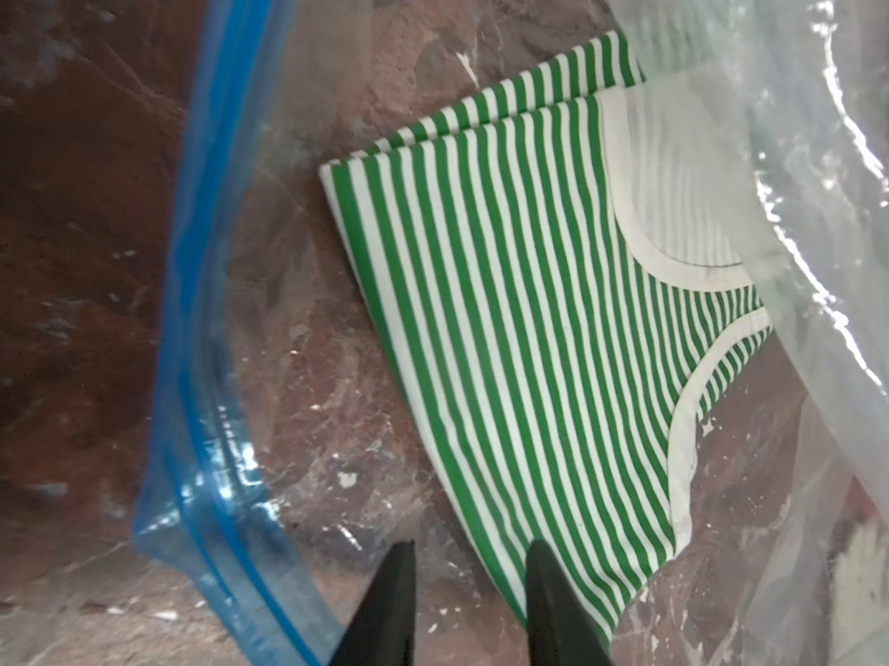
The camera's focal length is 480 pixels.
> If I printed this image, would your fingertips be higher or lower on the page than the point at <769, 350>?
Lower.
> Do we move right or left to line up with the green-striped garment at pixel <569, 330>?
Right.
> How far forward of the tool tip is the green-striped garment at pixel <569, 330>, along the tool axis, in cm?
10.5 cm.
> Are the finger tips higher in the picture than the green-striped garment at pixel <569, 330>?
No.
